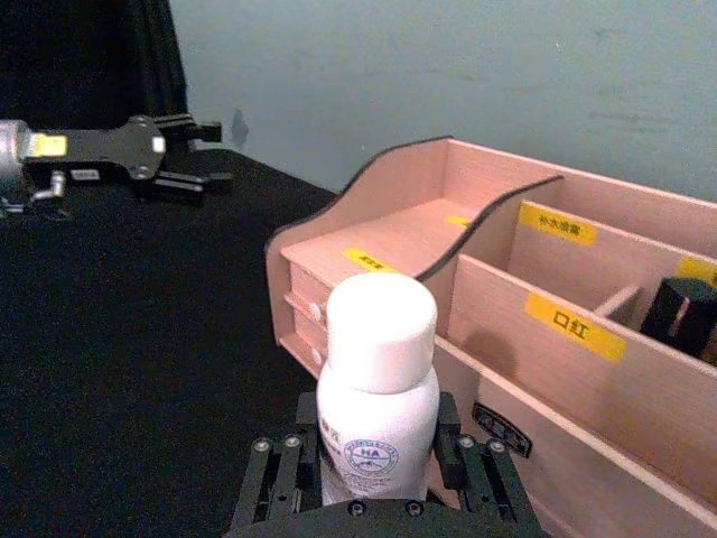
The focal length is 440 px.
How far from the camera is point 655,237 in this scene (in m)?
0.275

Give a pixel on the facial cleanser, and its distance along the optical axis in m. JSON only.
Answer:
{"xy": [378, 382], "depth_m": 0.125}

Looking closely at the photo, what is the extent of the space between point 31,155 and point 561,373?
1.273ft

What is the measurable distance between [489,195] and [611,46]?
145 millimetres

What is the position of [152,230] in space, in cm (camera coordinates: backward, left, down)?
(-53.5, 24.7, -4.7)

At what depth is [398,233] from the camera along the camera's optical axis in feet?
1.109

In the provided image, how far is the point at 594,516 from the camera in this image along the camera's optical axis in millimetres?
169

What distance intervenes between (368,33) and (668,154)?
0.345m

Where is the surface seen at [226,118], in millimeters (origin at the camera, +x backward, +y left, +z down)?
(-840, 247, -289)

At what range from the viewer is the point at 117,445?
0.264 m

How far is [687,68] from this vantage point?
311 mm

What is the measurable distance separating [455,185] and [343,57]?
0.278 metres

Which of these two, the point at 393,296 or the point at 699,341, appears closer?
the point at 393,296

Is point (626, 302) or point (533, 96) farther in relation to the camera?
point (533, 96)

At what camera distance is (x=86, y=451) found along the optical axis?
260 mm

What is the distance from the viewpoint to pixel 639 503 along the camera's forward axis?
0.152 meters

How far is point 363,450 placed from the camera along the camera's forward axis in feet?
0.437

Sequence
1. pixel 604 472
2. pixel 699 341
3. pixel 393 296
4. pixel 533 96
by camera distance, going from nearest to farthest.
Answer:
pixel 393 296
pixel 604 472
pixel 699 341
pixel 533 96
